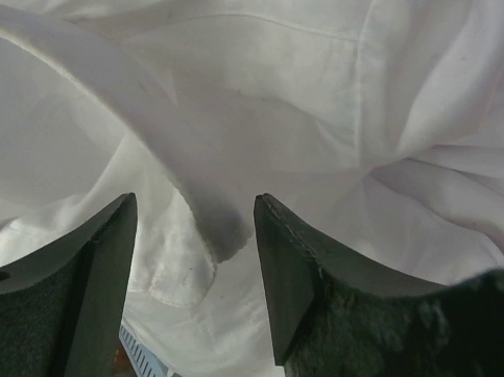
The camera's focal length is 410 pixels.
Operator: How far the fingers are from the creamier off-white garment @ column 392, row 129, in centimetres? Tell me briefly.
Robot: About 10.1 cm.
